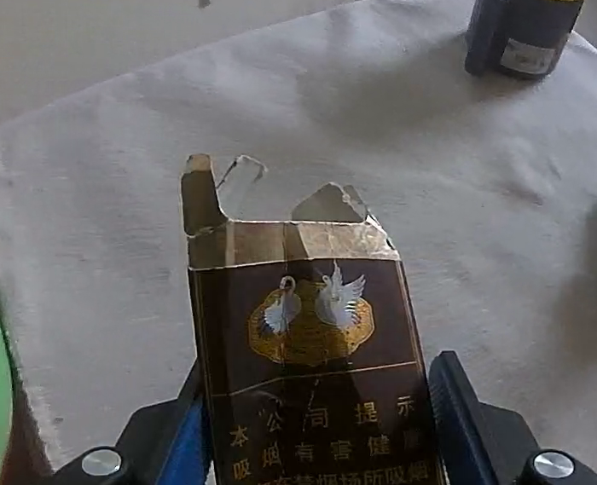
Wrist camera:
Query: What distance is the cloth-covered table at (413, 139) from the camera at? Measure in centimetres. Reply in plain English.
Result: Measured from the camera, the cloth-covered table at (413, 139) is 33.8 centimetres away.
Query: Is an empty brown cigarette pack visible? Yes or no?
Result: yes
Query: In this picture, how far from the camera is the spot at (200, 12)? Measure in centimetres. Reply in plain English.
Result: In camera coordinates, the spot at (200, 12) has a depth of 68.1 centimetres.
